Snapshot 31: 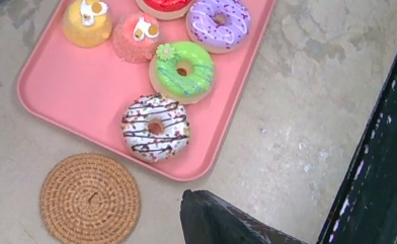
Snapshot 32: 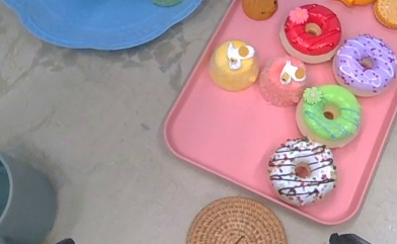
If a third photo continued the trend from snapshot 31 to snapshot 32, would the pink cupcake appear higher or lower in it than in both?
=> lower
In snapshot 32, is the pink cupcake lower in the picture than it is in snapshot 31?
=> yes
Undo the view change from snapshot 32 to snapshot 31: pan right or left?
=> left
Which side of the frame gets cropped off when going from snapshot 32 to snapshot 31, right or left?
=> left
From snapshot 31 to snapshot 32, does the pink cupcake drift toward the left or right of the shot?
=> right
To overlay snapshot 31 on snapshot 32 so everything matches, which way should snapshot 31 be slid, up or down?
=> down
